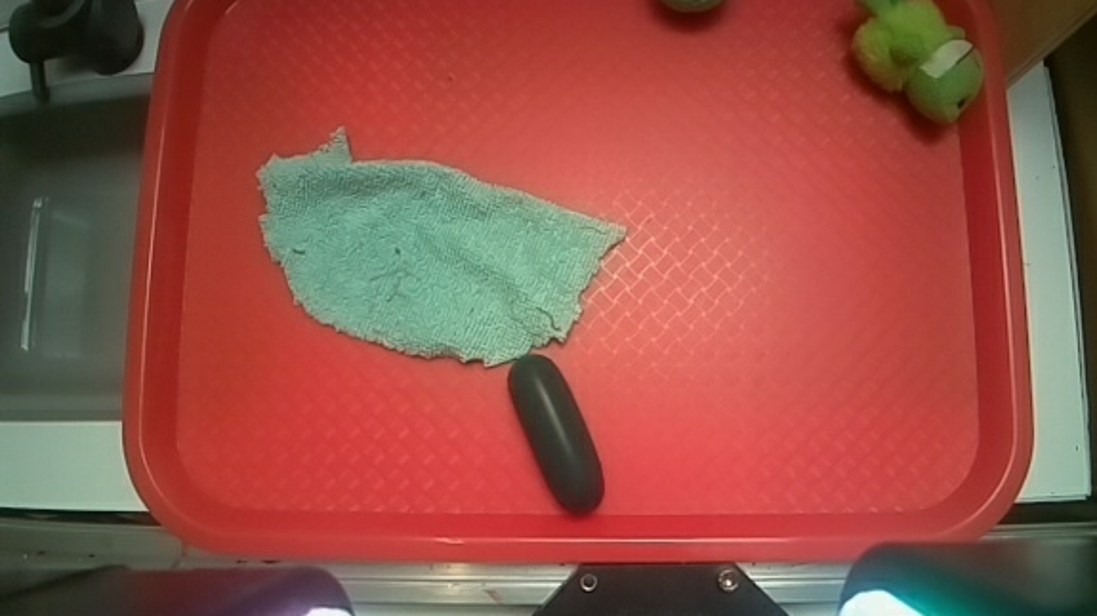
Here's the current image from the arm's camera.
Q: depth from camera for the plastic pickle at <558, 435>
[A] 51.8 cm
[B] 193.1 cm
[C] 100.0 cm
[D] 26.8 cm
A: D
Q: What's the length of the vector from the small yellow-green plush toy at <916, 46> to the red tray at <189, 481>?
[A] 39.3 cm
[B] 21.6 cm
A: A
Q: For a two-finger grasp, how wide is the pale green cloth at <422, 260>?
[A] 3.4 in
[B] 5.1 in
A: A
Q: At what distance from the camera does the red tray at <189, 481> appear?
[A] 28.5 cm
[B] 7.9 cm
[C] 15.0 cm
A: A
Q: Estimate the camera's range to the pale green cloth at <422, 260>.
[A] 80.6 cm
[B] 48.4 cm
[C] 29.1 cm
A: C
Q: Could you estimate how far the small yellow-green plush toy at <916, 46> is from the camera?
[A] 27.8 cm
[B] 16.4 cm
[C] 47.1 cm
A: A
